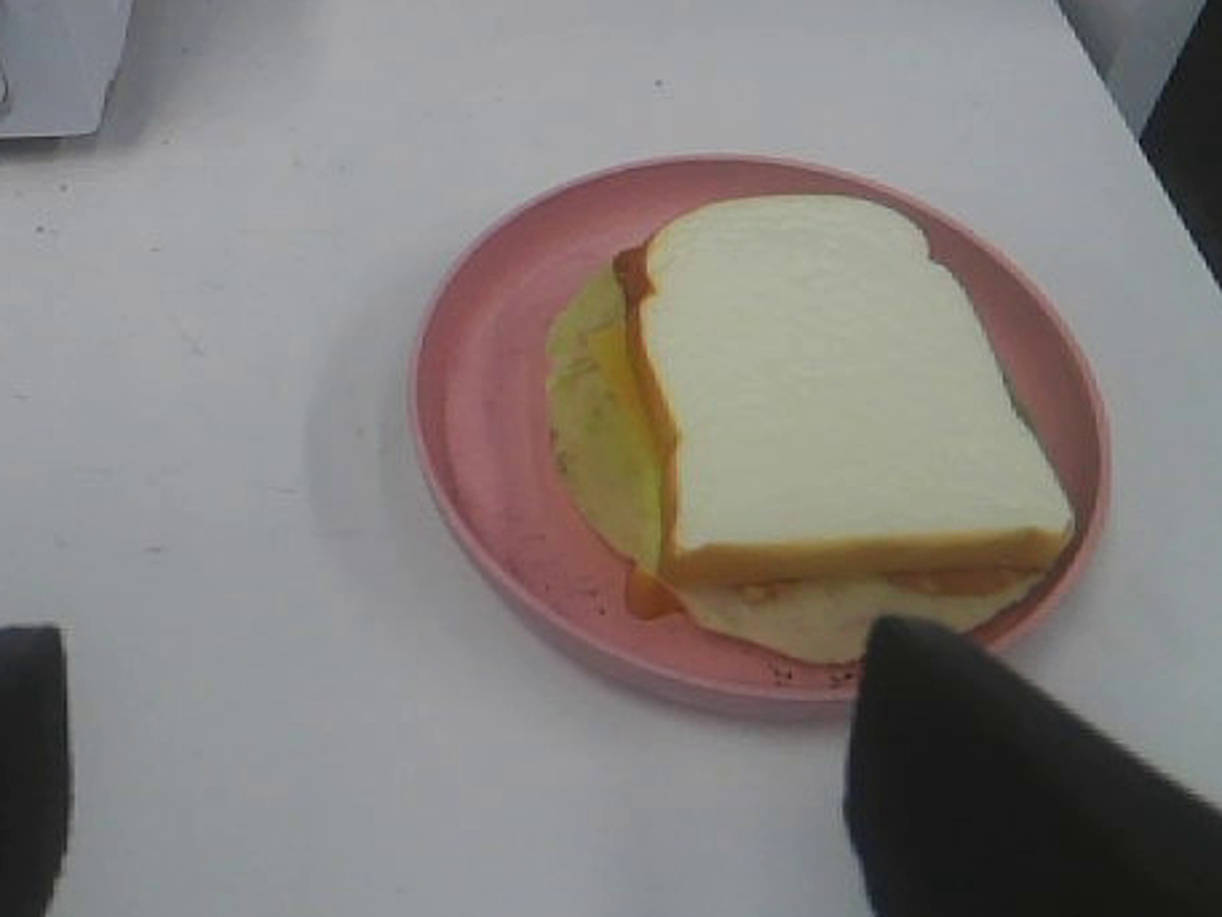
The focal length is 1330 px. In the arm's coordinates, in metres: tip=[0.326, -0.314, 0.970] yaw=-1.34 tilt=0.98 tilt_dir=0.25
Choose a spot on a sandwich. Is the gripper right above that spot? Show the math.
Sandwich: at (832, 407)
Going straight down, the gripper lands: below the image
Error right in the image: about 0.105 m
Error up in the image: about 0.161 m
Image right, in the arm's axes = (cos(yaw), sin(yaw)) = (cos(-1.34), sin(-1.34)) = (0.229, -0.973)
Image up, in the arm's axes = (-sin(yaw), cos(yaw)) = (0.973, 0.229)
Move = error right * image right + error up * image up = 0.105 * (0.229, -0.973) + 0.161 * (0.973, 0.229) = (0.181, -0.065) m
Goal = tip + move = (0.326, -0.314) + (0.181, -0.065) = (0.507, -0.379) m
Length of the move = sqrt(0.181^2 + (-0.065)^2) = 0.192 m
Lined up (within 0.02 m)? 0.192 >= 0.02, so no
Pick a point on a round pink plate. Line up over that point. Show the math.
Round pink plate: at (477, 453)
Going straight down, the gripper lands: below the image
Error right in the image: about 0.006 m
Error up in the image: about 0.179 m
Image right, in the arm's axes = (cos(yaw), sin(yaw)) = (cos(-1.34), sin(-1.34)) = (0.229, -0.973)
Image up, in the arm's axes = (-sin(yaw), cos(yaw)) = (0.973, 0.229)
Move = error right * image right + error up * image up = 0.006 * (0.229, -0.973) + 0.179 * (0.973, 0.229) = (0.176, 0.035) m
Goal = tip + move = (0.326, -0.314) + (0.176, 0.035) = (0.502, -0.279) m
Length of the move = sqrt(0.176^2 + 0.035^2) = 0.179 m
Lined up before the move (within 0.02 m)? 0.179 >= 0.02, so no
